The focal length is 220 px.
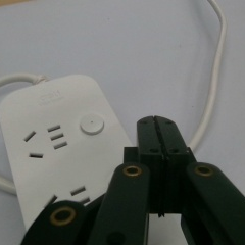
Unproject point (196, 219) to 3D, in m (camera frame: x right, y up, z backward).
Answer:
(0.023, -0.030, -0.067)

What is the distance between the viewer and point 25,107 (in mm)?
143

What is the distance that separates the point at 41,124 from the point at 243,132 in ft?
0.540

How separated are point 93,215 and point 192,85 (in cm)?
18.9

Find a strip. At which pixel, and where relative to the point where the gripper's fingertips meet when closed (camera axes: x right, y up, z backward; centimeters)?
(16, 142), offset (-7.5, -0.4, -1.7)

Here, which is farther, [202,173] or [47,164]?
[47,164]

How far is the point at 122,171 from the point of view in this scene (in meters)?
0.072

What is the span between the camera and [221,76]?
23.4 cm

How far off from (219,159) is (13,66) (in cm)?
21.2

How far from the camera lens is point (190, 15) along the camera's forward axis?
306 mm

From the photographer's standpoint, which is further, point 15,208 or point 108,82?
point 108,82

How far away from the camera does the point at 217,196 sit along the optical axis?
0.059 meters

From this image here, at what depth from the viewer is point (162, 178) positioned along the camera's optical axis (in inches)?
3.14

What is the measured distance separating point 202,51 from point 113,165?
19.7 centimetres

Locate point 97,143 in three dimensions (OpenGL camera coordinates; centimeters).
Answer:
(-1.5, -1.2, -13.3)

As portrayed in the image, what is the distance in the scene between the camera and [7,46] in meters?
0.245

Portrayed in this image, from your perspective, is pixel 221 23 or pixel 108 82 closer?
pixel 108 82

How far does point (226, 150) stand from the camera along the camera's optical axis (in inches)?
7.03
